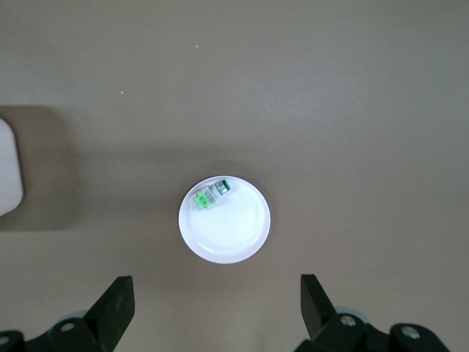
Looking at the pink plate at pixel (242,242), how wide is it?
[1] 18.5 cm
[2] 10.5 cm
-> [1] 18.5 cm
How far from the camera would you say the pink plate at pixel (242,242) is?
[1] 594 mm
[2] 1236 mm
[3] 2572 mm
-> [1] 594 mm
